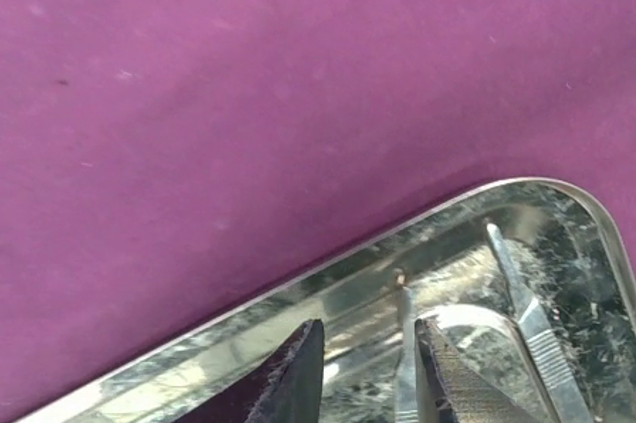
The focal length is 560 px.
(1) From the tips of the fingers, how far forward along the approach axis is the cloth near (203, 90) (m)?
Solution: It's 0.037m.
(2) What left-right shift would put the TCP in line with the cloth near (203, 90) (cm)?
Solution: Approximately 4.0cm left.
